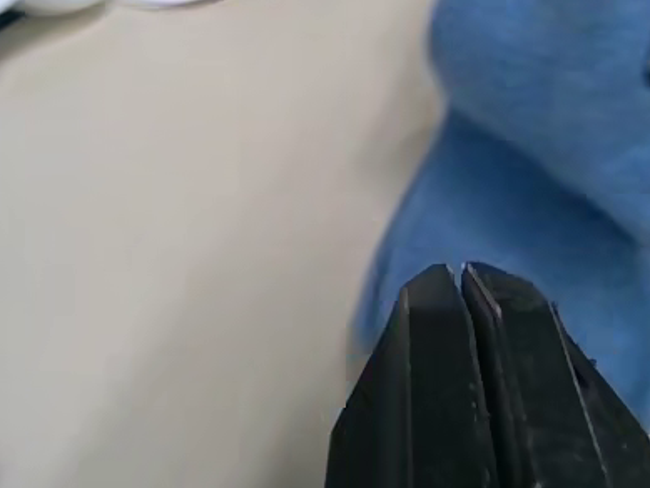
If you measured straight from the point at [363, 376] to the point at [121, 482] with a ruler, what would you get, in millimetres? 103
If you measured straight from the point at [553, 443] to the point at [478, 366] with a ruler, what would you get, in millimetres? 13
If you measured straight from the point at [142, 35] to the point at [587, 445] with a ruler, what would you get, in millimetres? 227
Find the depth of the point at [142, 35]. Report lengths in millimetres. 245
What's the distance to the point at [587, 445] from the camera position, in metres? 0.059
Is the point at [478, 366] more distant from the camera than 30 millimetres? Yes
